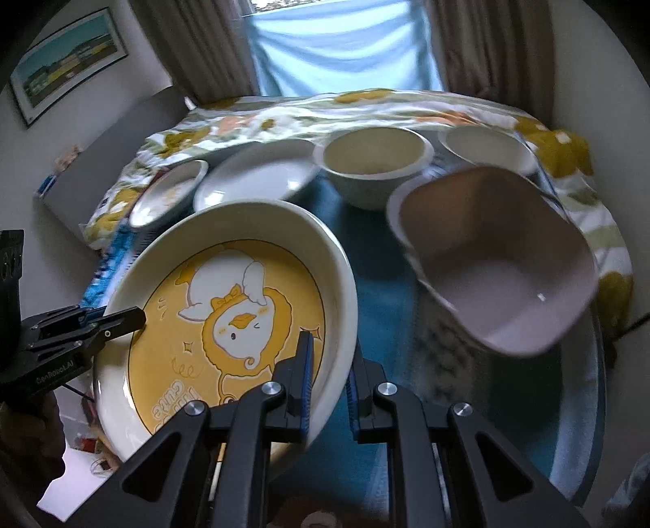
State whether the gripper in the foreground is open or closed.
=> The gripper is open, with a gap between its two fingers.
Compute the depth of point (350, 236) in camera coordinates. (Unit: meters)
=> 0.233 metres
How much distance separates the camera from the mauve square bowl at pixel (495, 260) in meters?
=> 0.184 metres
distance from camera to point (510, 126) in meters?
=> 0.584 metres
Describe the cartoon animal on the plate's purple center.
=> The plate's center is actually yellow, and it shows a white cartoon animal with an orange mane.
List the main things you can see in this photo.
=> Bowls, plates, a table, a bed, curtains, a framed picture and black grippers
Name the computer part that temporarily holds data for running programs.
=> RAM
